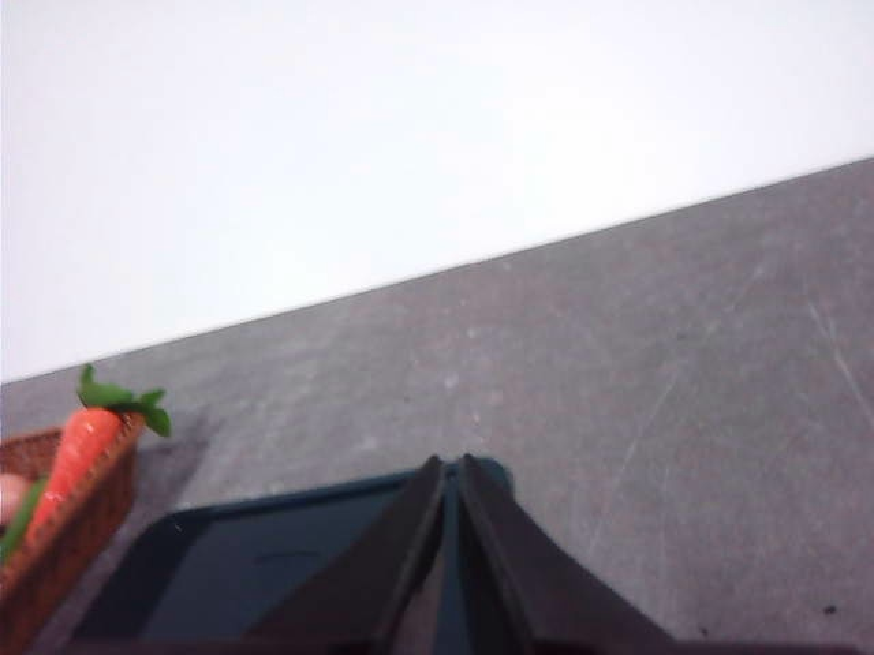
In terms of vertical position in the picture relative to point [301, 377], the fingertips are further down.
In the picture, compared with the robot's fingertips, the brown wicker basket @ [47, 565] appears lower.
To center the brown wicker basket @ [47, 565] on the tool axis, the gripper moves 25.1 centimetres to the left and 20.7 centimetres down.
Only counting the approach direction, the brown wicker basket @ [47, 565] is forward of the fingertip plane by 20.1 centimetres.
